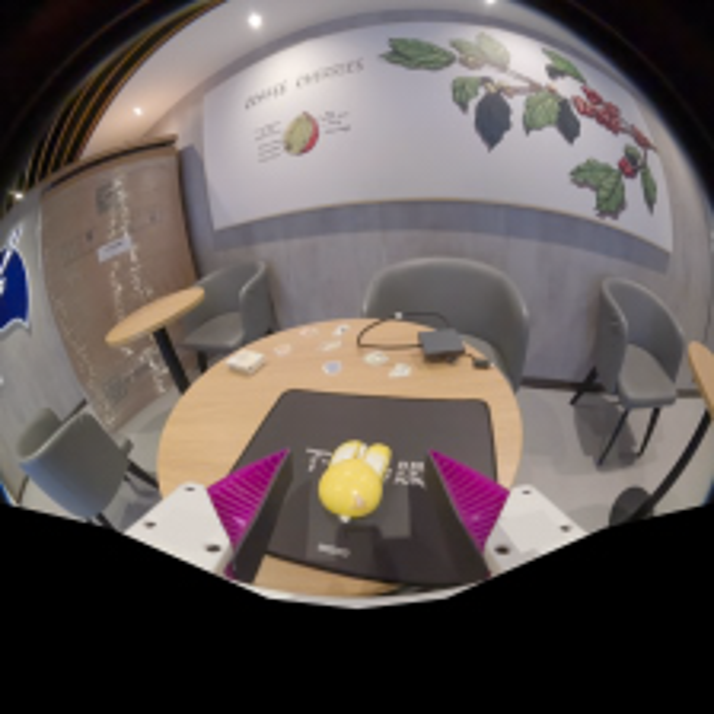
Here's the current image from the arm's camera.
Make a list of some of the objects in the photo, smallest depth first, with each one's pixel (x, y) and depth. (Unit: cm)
black mat: [415, 537], 20.8 cm
yellow plush toy: [352, 482], 22.8 cm
round wooden table: [211, 425], 37.0 cm
white sticker: [396, 371], 44.6 cm
white sticker: [333, 368], 47.1 cm
round wooden table: [154, 317], 94.0 cm
gray chair: [479, 304], 109.1 cm
gray chair: [237, 307], 187.1 cm

